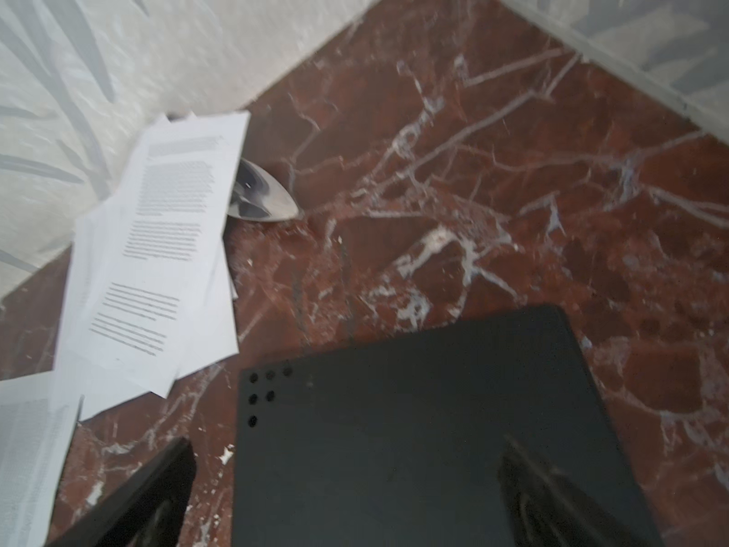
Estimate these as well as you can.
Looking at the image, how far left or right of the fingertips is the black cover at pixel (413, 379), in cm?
Right: 5.2 centimetres.

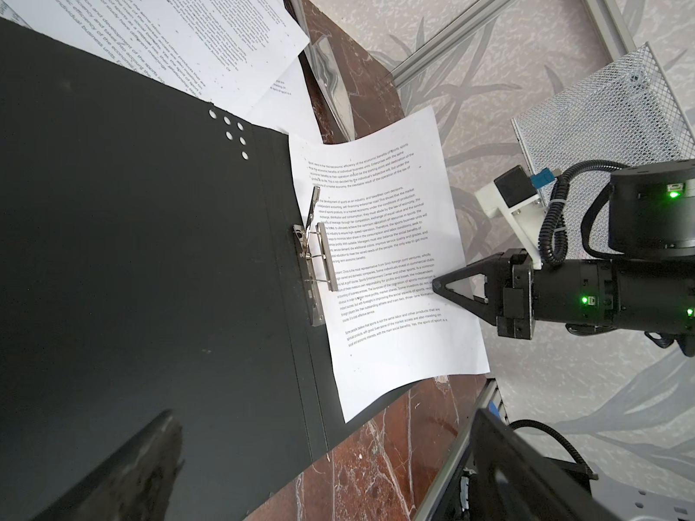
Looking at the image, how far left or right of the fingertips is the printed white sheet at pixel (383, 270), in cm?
Right: 7.5 centimetres.

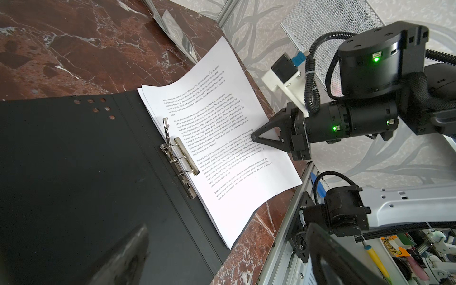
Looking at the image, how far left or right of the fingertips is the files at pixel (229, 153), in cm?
Right: 0.9 centimetres.

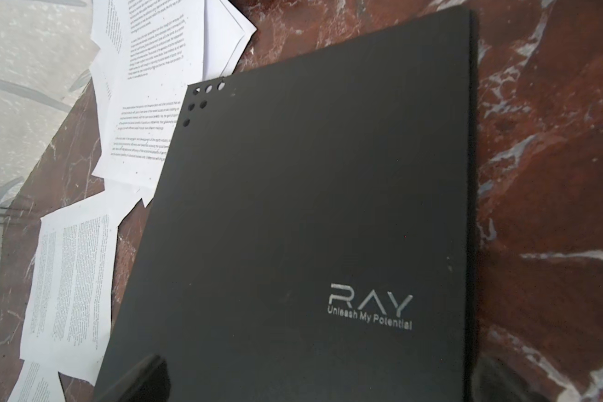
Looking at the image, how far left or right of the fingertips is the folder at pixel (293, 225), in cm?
Left: 1.2 centimetres.

